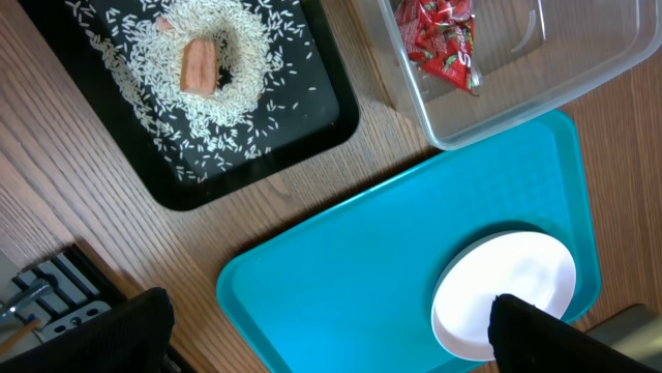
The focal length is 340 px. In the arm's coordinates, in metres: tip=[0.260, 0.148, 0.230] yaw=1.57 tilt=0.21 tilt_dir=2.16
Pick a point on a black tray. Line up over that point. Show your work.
Black tray: at (308, 134)
Where the gripper would land: (288, 139)
Offset right in the picture: about 0.019 m
Offset up in the picture: about 0.005 m
Picture right, in the arm's axes = (cos(yaw), sin(yaw)) = (cos(1.57), sin(1.57)) = (0.001, 1.000)
Picture up, in the arm's axes = (-sin(yaw), cos(yaw)) = (-1.000, 0.001)
Move = offset right * picture right + offset up * picture up = 0.019 * (0.001, 1.000) + 0.005 * (-1.000, 0.001) = (-0.005, 0.019) m
Goal = tip + move = (0.260, 0.148) + (-0.005, 0.019) = (0.255, 0.167) m
Length of the move = sqrt((-0.005)^2 + 0.019^2) = 0.01965 m
Lined up to begin with (within 0.02 m)? 0.01965 < 0.02, so yes
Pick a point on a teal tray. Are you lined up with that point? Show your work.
Teal tray: at (325, 293)
Where the gripper would land: (288, 139)
Offset right in the picture: about 0.036 m
Offset up in the picture: about -0.178 m
Picture right, in the arm's axes = (cos(yaw), sin(yaw)) = (cos(1.57), sin(1.57)) = (0.001, 1.000)
Picture up, in the arm's axes = (-sin(yaw), cos(yaw)) = (-1.000, 0.001)
Move = offset right * picture right + offset up * picture up = 0.036 * (0.001, 1.000) + (-0.178) * (-1.000, 0.001) = (0.178, 0.036) m
Goal = tip + move = (0.260, 0.148) + (0.178, 0.036) = (0.438, 0.184) m
Length of the move = sqrt(0.178^2 + 0.036^2) = 0.182 m
Lined up (within 0.02 m)? 0.182 >= 0.02, so no
